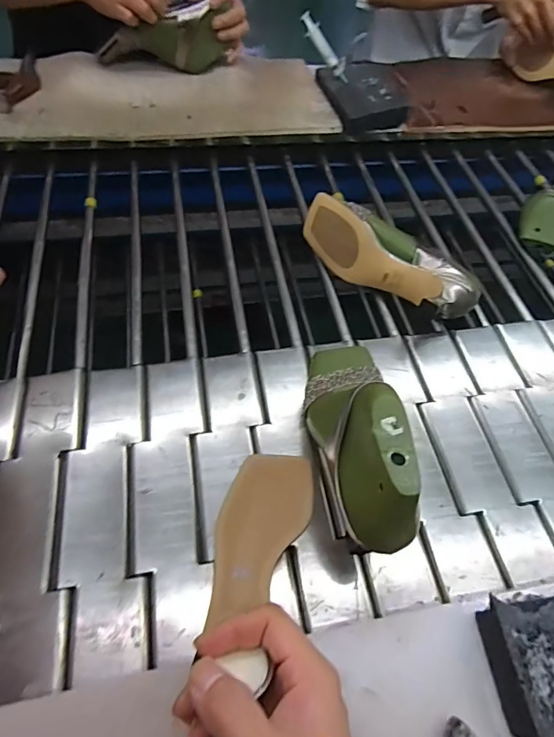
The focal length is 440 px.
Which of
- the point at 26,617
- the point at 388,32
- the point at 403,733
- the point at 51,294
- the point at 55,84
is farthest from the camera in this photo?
the point at 388,32

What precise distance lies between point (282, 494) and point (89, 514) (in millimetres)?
180

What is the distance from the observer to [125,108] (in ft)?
2.27

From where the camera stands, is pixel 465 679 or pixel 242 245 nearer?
pixel 465 679

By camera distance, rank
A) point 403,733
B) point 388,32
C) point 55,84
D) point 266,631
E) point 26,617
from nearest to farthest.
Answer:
point 266,631, point 403,733, point 26,617, point 55,84, point 388,32

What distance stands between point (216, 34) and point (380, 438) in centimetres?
75.0

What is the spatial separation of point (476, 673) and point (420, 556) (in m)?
0.10

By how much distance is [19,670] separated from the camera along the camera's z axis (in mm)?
344

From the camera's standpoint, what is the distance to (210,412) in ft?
1.58

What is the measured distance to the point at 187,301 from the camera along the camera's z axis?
1.855 feet

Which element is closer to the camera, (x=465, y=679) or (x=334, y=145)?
(x=465, y=679)

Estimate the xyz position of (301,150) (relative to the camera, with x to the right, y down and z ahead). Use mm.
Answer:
(43, -382, 771)

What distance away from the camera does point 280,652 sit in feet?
0.85

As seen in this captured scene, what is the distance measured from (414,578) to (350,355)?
230mm

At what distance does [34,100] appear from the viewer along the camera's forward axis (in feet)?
2.22

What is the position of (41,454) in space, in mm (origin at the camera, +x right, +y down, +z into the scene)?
(-235, 86, 437)

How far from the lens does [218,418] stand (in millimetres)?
478

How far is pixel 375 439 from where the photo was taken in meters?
0.34

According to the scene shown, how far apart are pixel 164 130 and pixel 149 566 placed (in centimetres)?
62.8

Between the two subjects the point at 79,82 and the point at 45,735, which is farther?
the point at 79,82

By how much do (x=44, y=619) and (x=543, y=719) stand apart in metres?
0.37

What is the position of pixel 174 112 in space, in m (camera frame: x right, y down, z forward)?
(-0.165, -0.413, 0.706)

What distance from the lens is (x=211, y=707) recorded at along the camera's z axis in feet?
0.73
